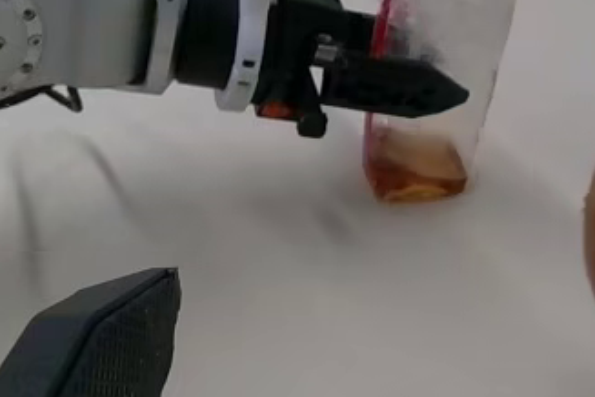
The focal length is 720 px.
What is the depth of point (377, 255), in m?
0.35
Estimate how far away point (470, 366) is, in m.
0.30
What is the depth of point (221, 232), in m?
0.37
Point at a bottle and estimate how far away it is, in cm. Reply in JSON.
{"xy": [441, 59], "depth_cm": 34.8}
